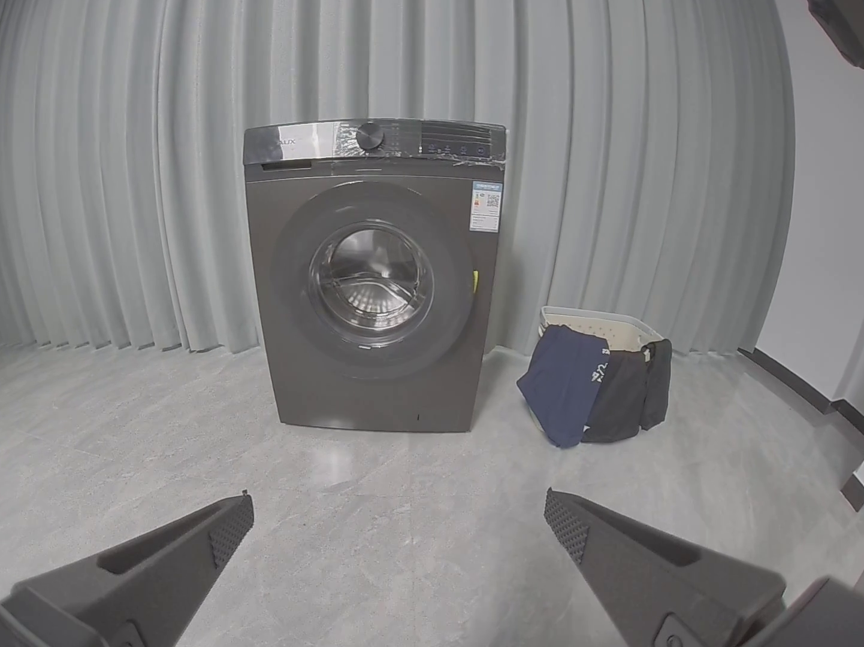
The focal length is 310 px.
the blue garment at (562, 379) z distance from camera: 30.3 inches
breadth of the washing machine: 22.9 inches
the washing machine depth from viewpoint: 25.6 inches
